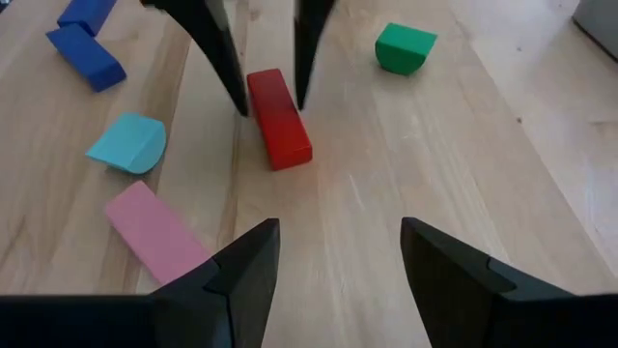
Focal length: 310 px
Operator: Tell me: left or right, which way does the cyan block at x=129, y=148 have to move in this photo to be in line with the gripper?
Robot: right
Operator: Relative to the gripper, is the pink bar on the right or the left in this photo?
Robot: left
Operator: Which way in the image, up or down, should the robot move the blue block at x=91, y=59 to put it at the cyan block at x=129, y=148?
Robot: down
